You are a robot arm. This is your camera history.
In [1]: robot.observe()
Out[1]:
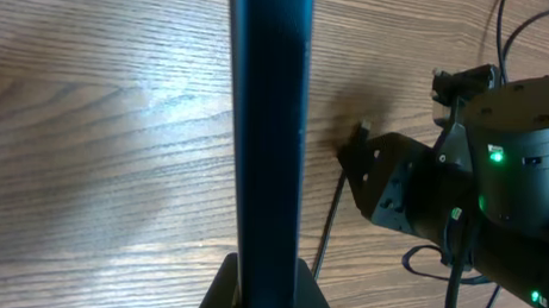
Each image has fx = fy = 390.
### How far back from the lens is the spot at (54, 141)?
Looking through the camera, the spot at (54, 141) is about 267 millimeters away.

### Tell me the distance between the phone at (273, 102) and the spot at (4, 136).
The segment joining the phone at (273, 102) and the spot at (4, 136) has a length of 269 millimeters.

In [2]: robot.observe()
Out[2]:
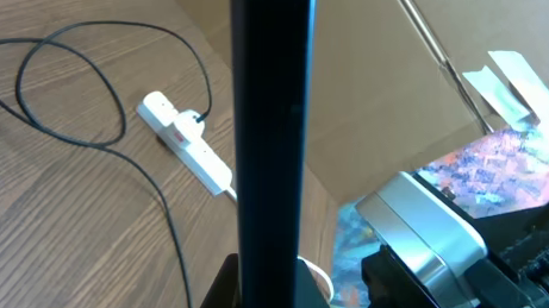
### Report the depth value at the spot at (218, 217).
The spot at (218, 217) lies at roughly 666 millimeters from the camera.

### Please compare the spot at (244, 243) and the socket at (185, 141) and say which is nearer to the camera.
Of the spot at (244, 243) and the socket at (185, 141), the camera is closer to the spot at (244, 243).

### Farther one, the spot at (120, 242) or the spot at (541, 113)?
In this photo, of the spot at (120, 242) and the spot at (541, 113), the more distant one is the spot at (541, 113).

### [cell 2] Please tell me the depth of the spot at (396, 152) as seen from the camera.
The spot at (396, 152) sits 1021 millimeters from the camera.

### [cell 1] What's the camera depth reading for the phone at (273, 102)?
The phone at (273, 102) lies at roughly 52 millimeters from the camera.

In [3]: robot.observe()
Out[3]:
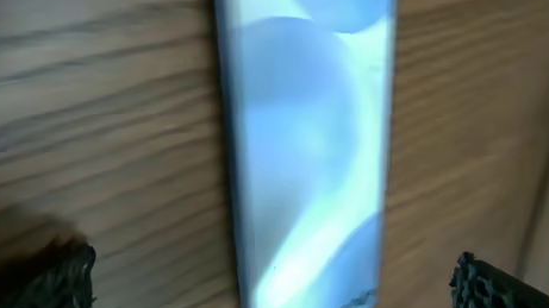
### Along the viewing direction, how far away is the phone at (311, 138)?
The camera's distance to the phone at (311, 138) comes out to 130 millimeters.

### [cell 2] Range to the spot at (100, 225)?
The spot at (100, 225) sits 477 millimeters from the camera.

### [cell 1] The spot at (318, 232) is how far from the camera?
The depth of the spot at (318, 232) is 372 millimeters.

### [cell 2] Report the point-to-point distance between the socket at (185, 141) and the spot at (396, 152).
The segment joining the socket at (185, 141) and the spot at (396, 152) has a length of 610 millimeters.

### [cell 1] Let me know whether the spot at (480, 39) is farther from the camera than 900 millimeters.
No

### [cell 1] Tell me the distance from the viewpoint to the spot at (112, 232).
Relative to the camera, the spot at (112, 232) sits at a depth of 291 millimeters.

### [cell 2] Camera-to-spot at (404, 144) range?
The z-distance from the camera to the spot at (404, 144) is 1006 millimeters.

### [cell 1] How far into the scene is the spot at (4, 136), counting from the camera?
The range from the camera to the spot at (4, 136) is 254 millimeters.

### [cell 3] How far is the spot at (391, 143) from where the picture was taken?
Seen from the camera, the spot at (391, 143) lies at a depth of 180 millimeters.

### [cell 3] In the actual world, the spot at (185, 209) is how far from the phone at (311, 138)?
The distance separating the spot at (185, 209) and the phone at (311, 138) is roughly 47 millimeters.

